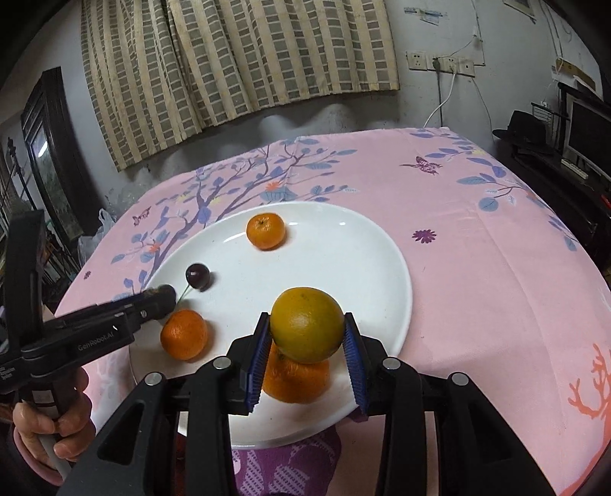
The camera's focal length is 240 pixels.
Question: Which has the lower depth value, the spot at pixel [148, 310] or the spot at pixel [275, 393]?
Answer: Of the spot at pixel [148, 310] and the spot at pixel [275, 393], nearest the camera position is the spot at pixel [275, 393].

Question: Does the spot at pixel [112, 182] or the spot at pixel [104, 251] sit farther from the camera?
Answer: Of the spot at pixel [112, 182] and the spot at pixel [104, 251], the one sitting further away is the spot at pixel [112, 182].

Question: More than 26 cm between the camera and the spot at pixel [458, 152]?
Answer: yes

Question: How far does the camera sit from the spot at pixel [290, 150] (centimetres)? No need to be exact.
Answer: The spot at pixel [290, 150] is at a depth of 48 cm.

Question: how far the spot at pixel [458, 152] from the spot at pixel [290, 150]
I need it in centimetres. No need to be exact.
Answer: The spot at pixel [458, 152] and the spot at pixel [290, 150] are 35 cm apart.

